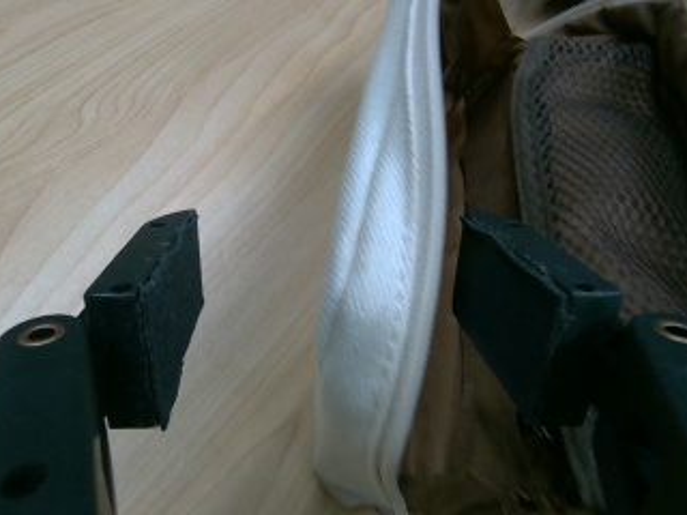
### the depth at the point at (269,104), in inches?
9.2 in

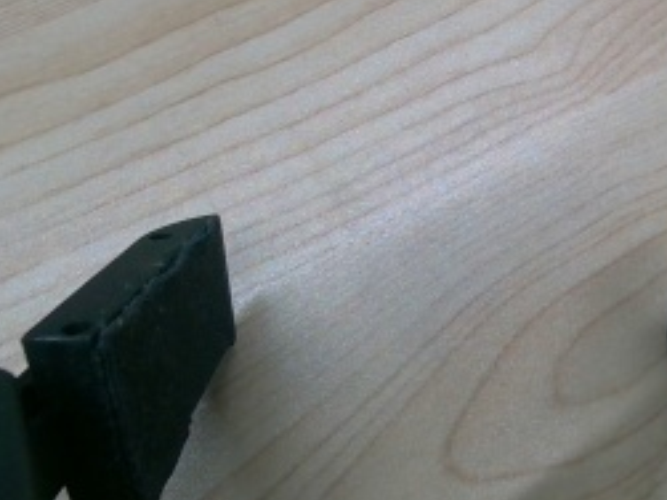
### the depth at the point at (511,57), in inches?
4.9 in

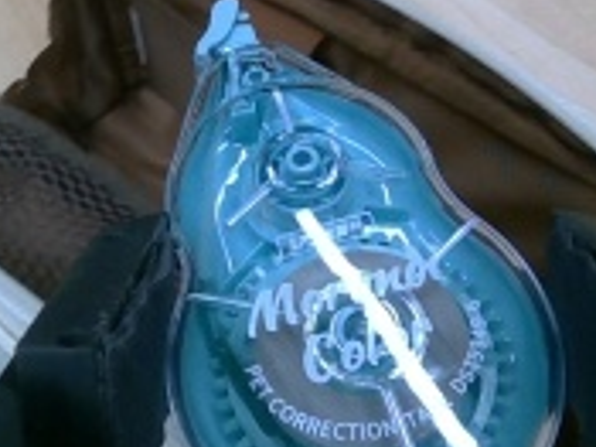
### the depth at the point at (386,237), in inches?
3.4 in

